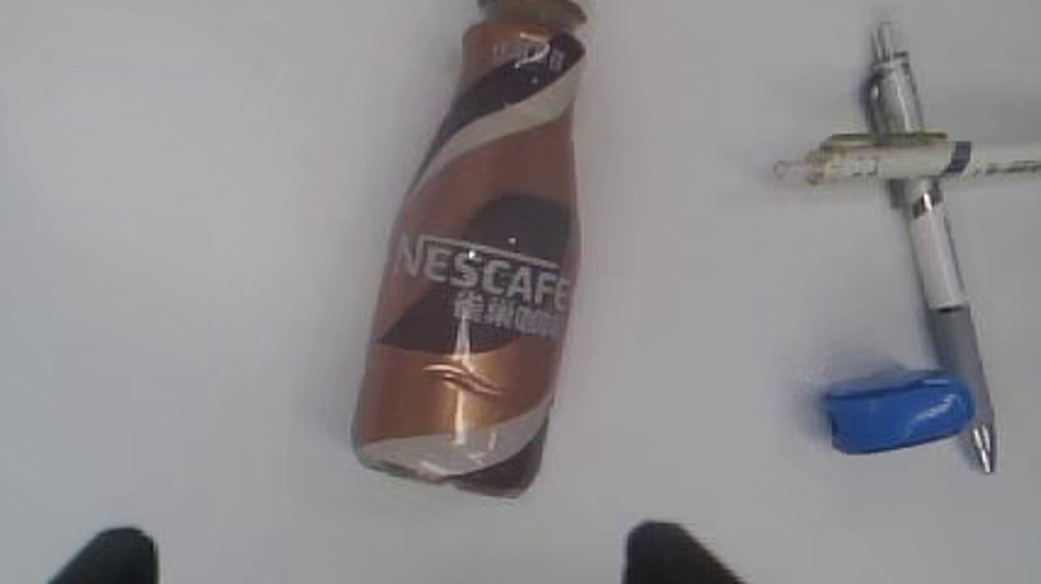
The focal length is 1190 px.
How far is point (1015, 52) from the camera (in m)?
0.399
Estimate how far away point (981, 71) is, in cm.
39.8
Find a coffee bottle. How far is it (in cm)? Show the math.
Pixel: (480, 261)
Edge pixels: (408, 194), (575, 226)
Span in pixels = √((575 - 408)² + (226 - 194)²) = 170 px
Actual span ≈ 5.0 cm
Distance = focal length × actual span / span in pixels = 1190 × 5.0 / 170 = 35.0 cm
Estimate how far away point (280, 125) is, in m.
0.392
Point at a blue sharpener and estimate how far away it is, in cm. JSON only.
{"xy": [891, 410], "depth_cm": 36.0}
